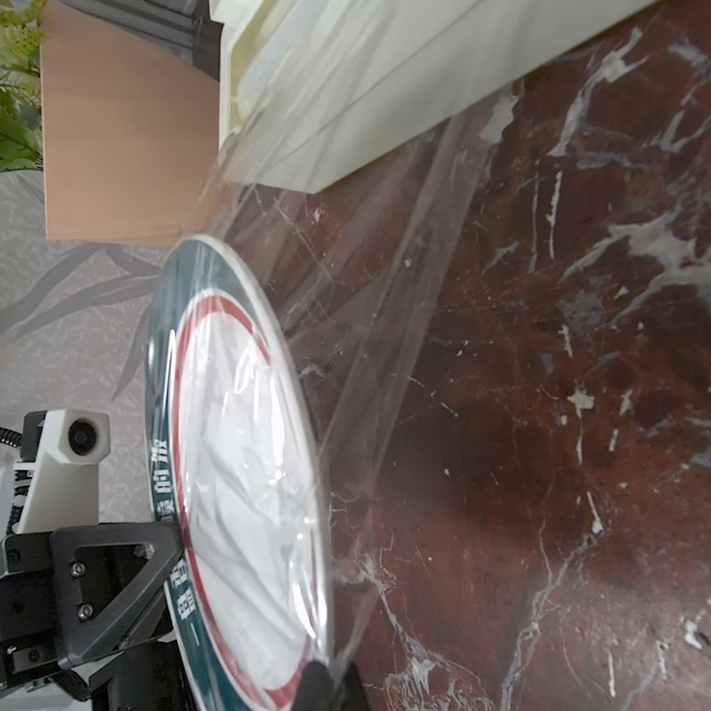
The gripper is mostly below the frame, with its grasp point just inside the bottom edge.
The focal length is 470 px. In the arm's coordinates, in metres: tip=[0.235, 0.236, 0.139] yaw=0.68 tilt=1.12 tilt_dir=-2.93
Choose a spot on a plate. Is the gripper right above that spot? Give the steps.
Plate: at (244, 497)
Where the gripper would land: (675, 566)
Error right in the image ≈ -0.091 m
Error up in the image ≈ 0.015 m
Image right, in the arm's axes = (cos(yaw), sin(yaw)) = (cos(0.68), sin(0.68)) = (0.778, 0.629)
Image up, in the arm's axes = (-sin(yaw), cos(yaw)) = (-0.629, 0.778)
Move = error right × image right + error up × image up = -0.091 × (0.778, 0.629) + 0.015 × (-0.629, 0.778) = (-0.080, -0.046) m
Goal = tip + move = (0.235, 0.236) + (-0.080, -0.046) = (0.155, 0.190) m
Distance to move = √((-0.080)² + (-0.046)²) = 0.092 m
Lined up (within 0.02 m)? 0.092 ≥ 0.02, so no
